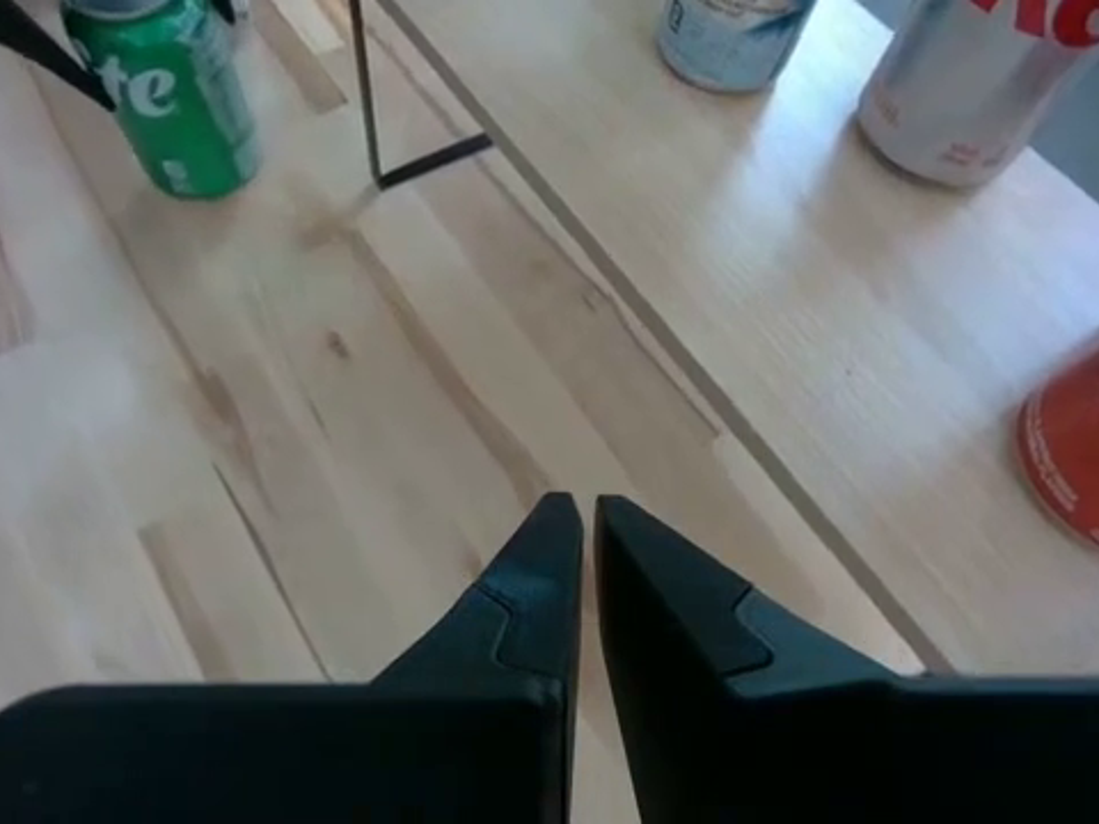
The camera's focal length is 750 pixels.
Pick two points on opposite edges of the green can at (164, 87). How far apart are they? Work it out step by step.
True span ≈ 6.6 cm
Edges: (118, 114), (231, 50)
Span in pixels = sqrt((231 - 118)^2 + (114 - 50)^2) = 130 px
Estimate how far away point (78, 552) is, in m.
0.342
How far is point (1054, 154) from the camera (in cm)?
177.4
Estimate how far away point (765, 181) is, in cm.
28.9
